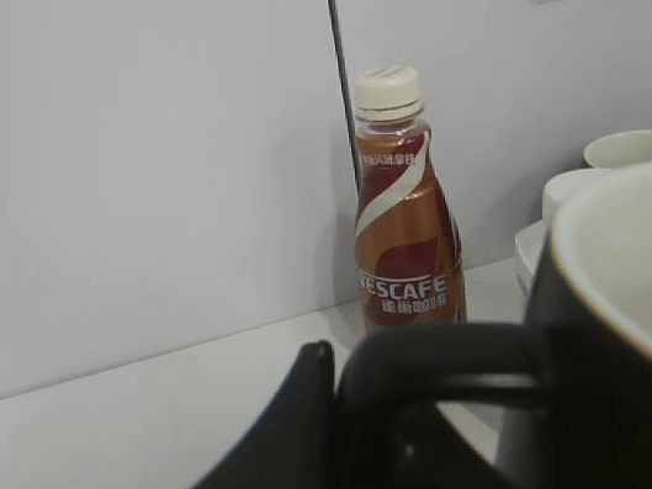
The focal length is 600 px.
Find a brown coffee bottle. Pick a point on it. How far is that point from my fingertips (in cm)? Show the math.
Where the fingertips would meet: at (349, 404), depth ~ 12.0 cm
Brown coffee bottle: at (402, 214), depth ~ 29.5 cm
Forward = object depth - fingertip depth = 29.5 - 12.0 = 17.5 cm
Right of the fingertips ~ 3.0 cm
Down from the fingertips ~ -4.1 cm
Distance = sqrt(forward**2 + right**2 + down**2) = sqrt(17.5**2 + 3.0**2 + (-4.1)**2) = 18.2 cm
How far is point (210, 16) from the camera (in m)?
0.319
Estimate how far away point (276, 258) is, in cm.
38.3
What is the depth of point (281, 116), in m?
0.349
